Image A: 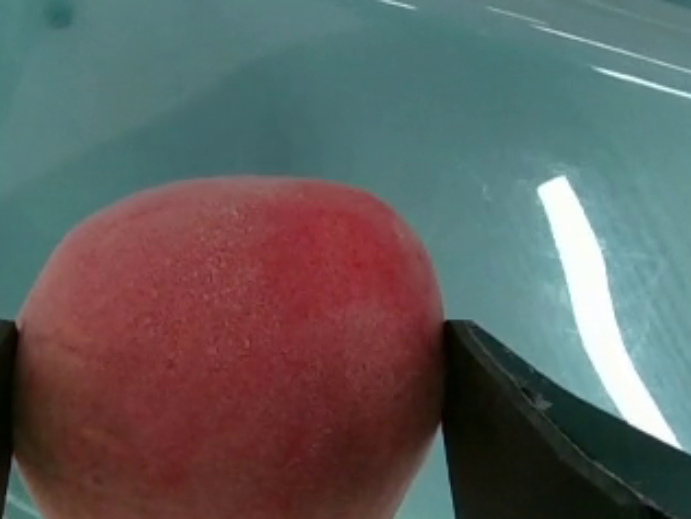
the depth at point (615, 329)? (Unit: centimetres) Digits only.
23.5
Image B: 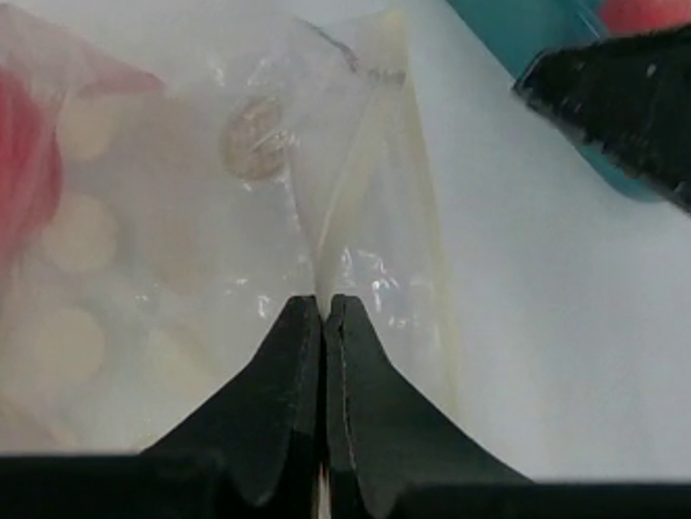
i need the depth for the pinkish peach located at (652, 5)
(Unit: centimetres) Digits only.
46.3
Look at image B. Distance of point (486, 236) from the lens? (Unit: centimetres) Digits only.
44.3
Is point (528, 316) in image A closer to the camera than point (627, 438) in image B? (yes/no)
Yes.
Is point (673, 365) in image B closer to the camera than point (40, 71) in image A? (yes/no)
No.
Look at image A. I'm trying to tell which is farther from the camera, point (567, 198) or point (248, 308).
point (567, 198)
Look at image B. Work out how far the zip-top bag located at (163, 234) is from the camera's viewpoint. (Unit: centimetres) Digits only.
34.1
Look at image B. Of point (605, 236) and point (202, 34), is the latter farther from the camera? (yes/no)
No.
